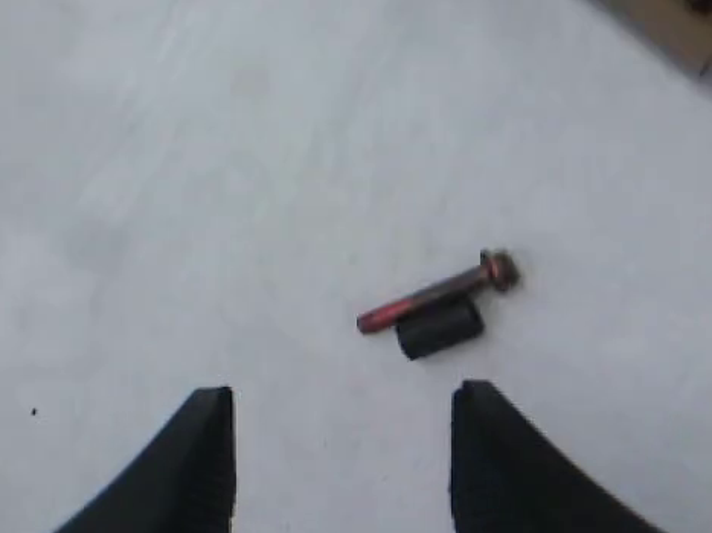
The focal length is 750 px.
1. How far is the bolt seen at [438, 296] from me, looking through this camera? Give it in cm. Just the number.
33.0
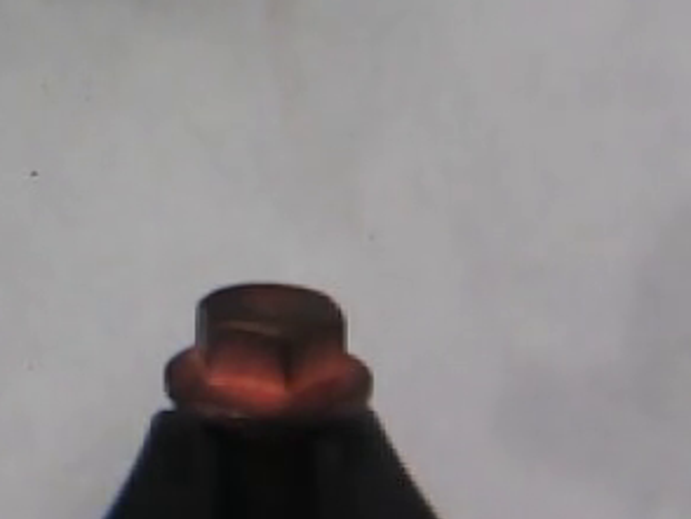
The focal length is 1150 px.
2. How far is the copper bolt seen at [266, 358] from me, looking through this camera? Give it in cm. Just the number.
10.7
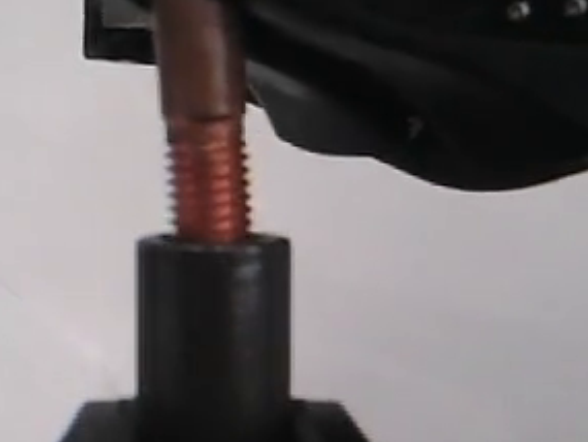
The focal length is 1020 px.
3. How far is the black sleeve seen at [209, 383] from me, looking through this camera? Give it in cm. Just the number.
10.9
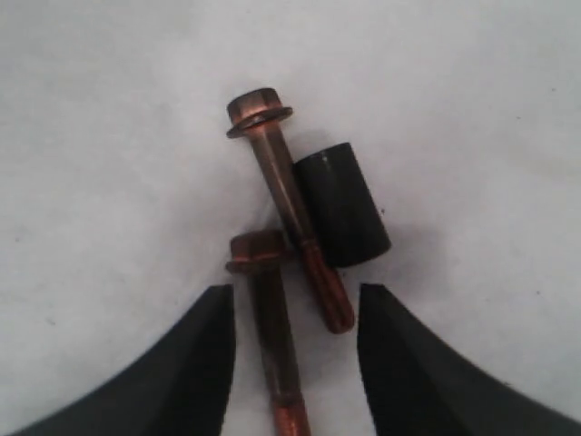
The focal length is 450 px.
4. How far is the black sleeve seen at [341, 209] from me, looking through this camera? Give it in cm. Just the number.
12.0
